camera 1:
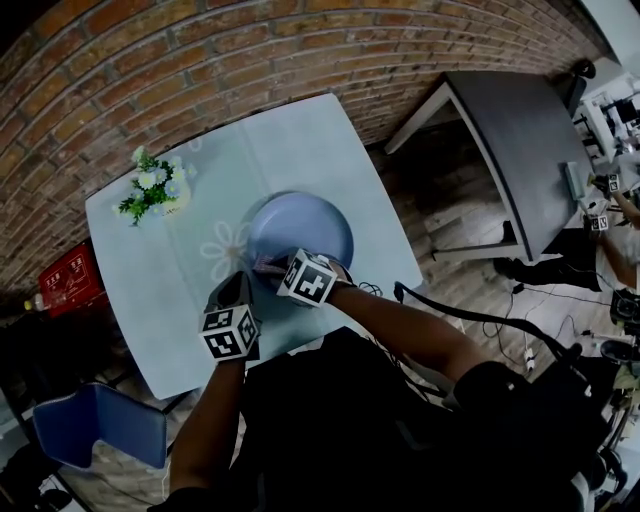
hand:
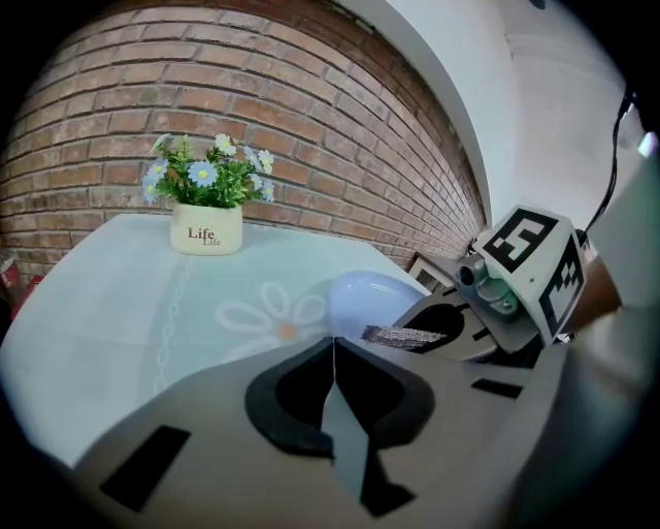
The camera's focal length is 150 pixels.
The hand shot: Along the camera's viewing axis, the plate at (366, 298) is 256mm out.
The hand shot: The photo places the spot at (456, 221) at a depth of 1040mm.
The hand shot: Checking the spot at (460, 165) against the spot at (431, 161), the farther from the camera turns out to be the spot at (460, 165).
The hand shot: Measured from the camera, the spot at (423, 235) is 867mm away.
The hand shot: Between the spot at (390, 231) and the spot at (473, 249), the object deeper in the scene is the spot at (473, 249).
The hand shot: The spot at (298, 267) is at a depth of 281mm.
